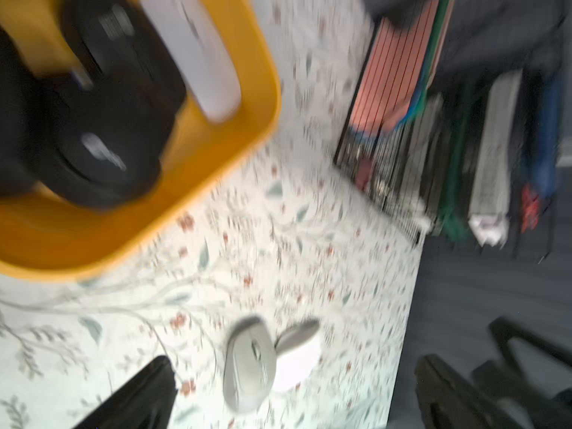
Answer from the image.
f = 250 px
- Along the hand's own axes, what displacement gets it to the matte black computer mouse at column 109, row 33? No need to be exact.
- Left 0.13 m, up 0.12 m and forward 0.16 m.
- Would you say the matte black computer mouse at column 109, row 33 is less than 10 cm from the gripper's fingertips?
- Nope.
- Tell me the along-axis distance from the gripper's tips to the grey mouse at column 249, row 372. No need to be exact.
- 0.13 m.
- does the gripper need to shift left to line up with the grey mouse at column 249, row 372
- Yep.
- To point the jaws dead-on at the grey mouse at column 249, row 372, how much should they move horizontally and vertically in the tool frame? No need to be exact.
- Left 0.05 m and down 0.19 m.
